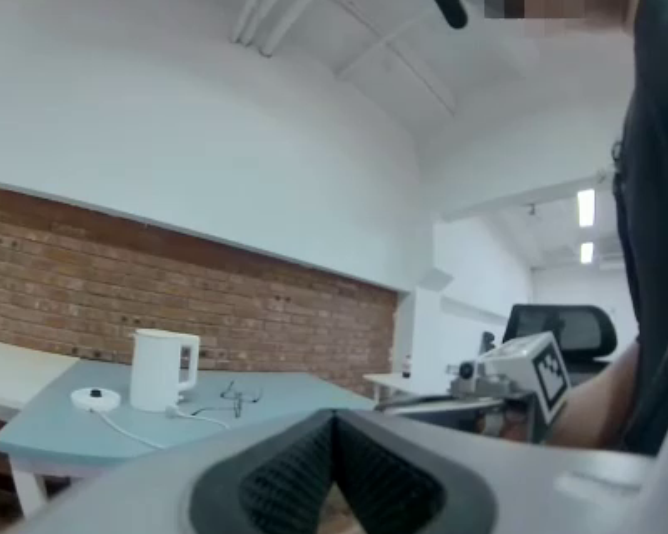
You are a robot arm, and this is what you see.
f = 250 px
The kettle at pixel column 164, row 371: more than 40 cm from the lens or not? Yes
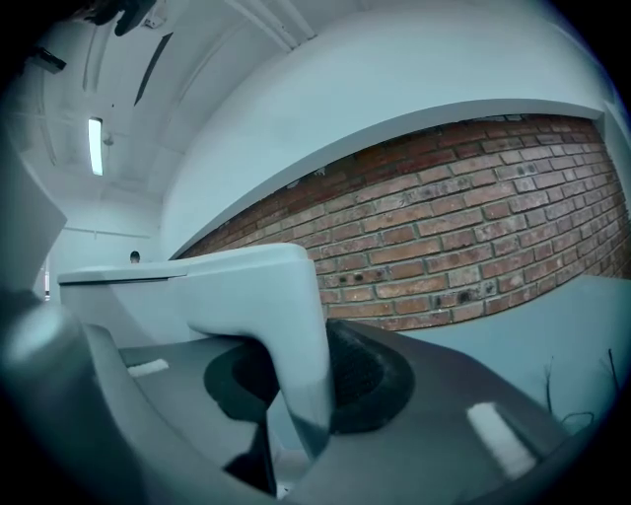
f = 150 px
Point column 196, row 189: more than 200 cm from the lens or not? No
